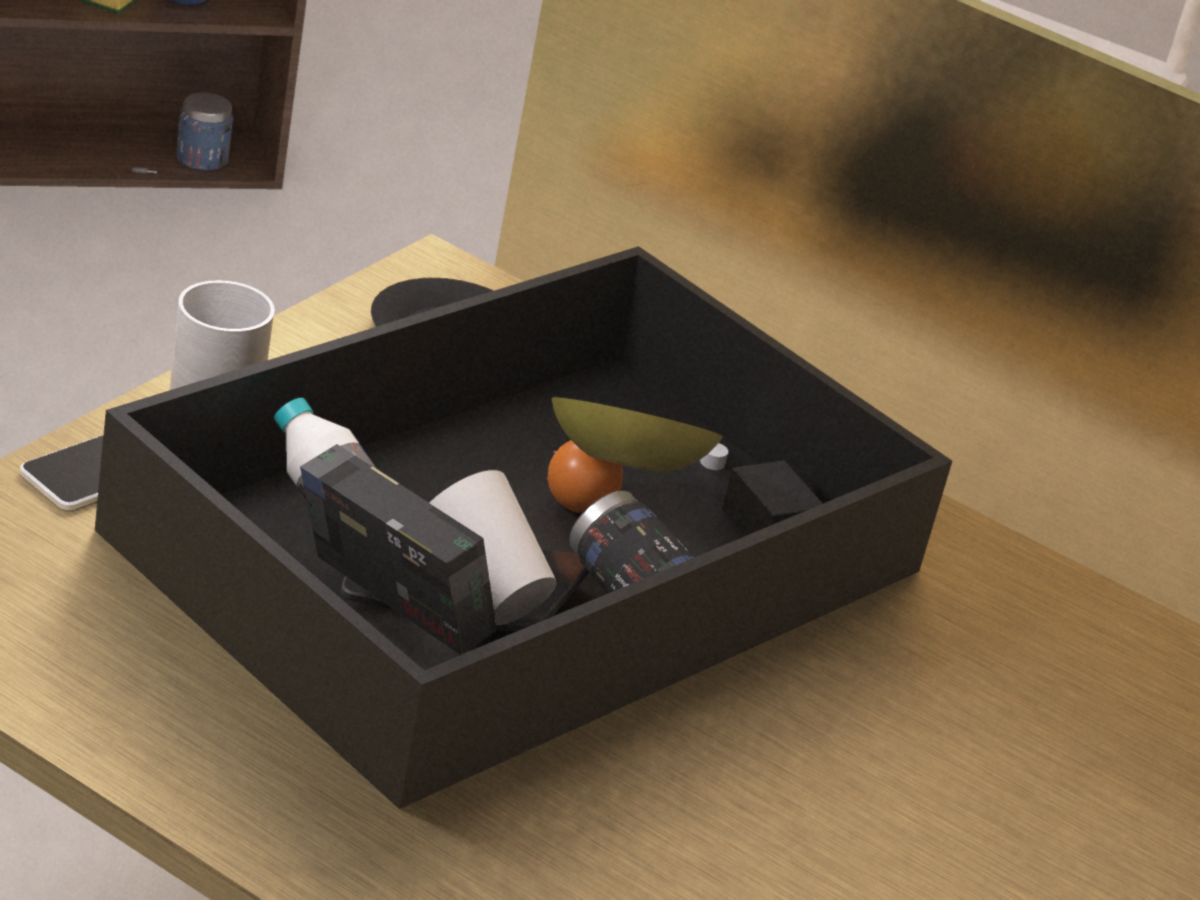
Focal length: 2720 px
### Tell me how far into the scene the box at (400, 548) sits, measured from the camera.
~2.07 metres

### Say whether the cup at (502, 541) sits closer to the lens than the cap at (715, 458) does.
Yes

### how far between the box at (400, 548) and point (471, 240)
~2.10 metres

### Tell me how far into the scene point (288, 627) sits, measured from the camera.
~2.07 metres

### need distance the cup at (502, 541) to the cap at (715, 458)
~0.40 metres

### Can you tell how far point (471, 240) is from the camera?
~4.13 metres

